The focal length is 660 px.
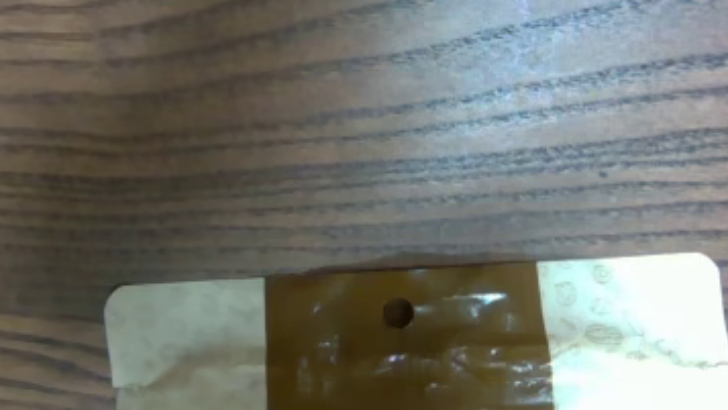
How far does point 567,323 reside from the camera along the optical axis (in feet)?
0.550

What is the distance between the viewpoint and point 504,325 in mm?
166

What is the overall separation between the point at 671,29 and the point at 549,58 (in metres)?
0.027

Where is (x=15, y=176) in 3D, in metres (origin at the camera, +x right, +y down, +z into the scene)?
(-0.091, -0.008, 0.165)

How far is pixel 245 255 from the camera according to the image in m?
0.171

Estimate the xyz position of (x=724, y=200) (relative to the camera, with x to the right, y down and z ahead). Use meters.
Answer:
(0.087, -0.001, 0.170)

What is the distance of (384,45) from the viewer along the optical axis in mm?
160

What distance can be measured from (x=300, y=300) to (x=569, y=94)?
3.23 inches

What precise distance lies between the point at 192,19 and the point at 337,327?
83 millimetres

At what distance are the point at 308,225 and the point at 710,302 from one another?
10.3cm

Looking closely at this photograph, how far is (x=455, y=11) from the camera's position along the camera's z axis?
159 millimetres

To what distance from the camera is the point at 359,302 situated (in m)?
0.168

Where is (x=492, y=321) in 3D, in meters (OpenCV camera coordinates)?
(0.031, 0.029, 0.167)

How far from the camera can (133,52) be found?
159 mm

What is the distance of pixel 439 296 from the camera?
0.553ft

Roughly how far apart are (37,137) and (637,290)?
156 mm

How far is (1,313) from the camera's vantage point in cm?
17.3

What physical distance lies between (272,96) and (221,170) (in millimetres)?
22
